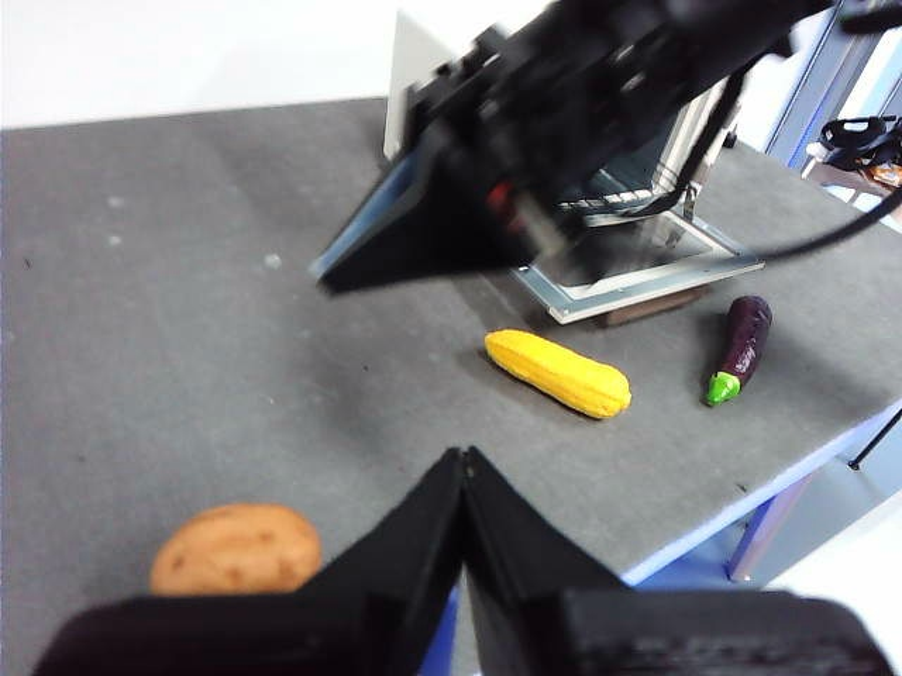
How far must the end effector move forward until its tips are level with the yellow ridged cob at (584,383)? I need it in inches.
Around 15.0 inches to go.
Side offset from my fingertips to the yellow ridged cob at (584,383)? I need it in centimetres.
10.1 centimetres right, roughly.
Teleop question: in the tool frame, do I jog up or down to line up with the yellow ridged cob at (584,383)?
Shift down.
